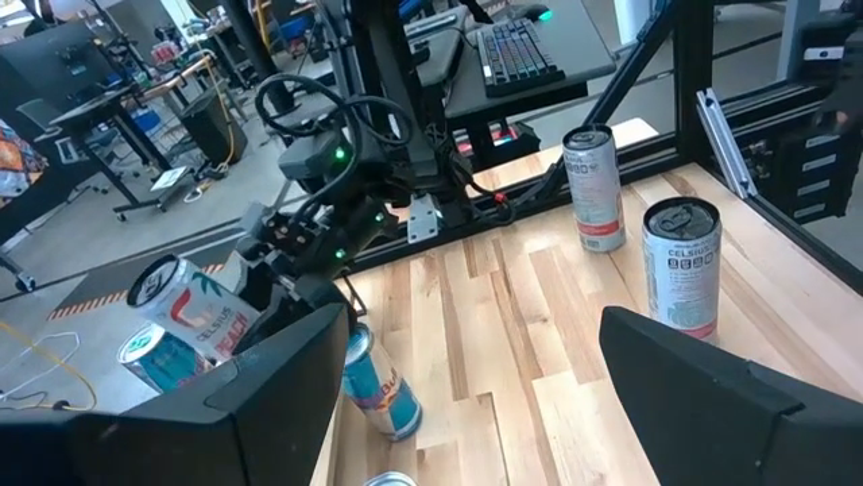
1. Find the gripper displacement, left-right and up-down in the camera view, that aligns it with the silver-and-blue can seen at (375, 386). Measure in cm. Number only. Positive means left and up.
+6.6, -20.3
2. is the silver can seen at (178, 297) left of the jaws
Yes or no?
Yes.
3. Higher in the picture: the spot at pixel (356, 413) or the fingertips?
The fingertips.
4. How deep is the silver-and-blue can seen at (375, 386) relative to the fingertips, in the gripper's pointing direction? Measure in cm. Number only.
23.7
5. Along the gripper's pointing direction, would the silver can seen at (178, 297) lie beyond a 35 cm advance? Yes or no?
No.
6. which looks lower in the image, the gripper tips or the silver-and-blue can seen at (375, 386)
The silver-and-blue can seen at (375, 386).
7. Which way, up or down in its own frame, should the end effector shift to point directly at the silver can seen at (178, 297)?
down
